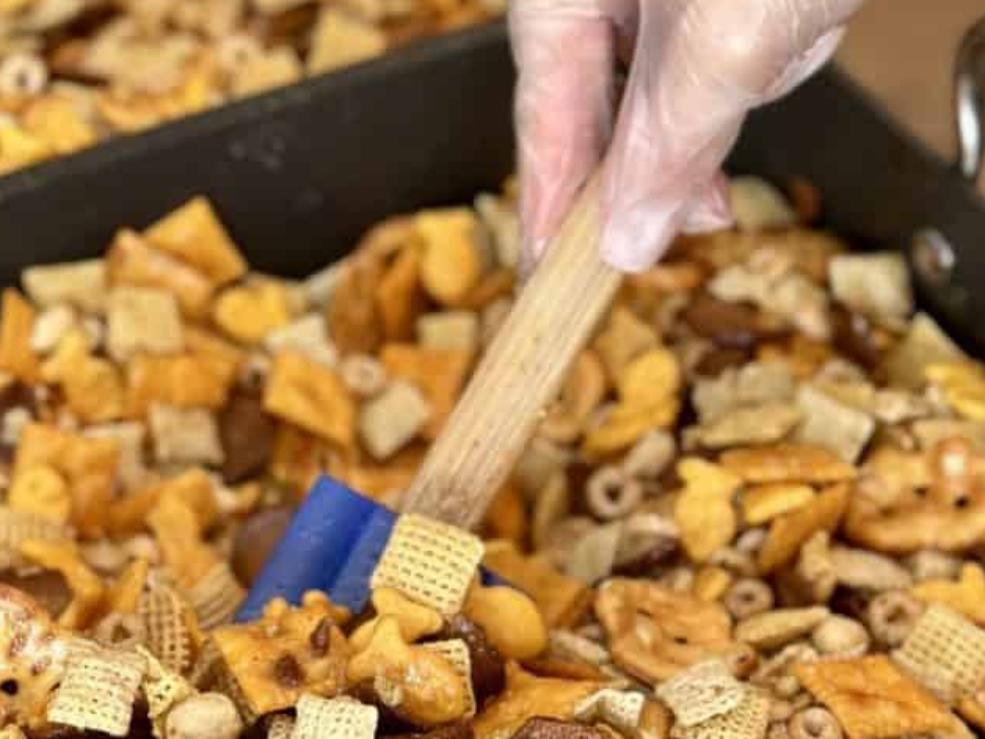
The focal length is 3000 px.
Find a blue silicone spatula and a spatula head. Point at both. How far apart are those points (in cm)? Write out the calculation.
Blue silicone spatula: at (471, 427), depth ≈ 66.8 cm
Spatula head: at (325, 549), depth ≈ 67.1 cm
Offset across the image ≈ 4.2 cm
Depth offset = 67.1 - 66.8 = 0.3 cm
Straight-line distance = √(offset across the image² + depth offset²) = √(4.2² + 0.3²) = 4.2 cm
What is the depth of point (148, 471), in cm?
73.6
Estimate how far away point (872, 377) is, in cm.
73.9
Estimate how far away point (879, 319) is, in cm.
74.5
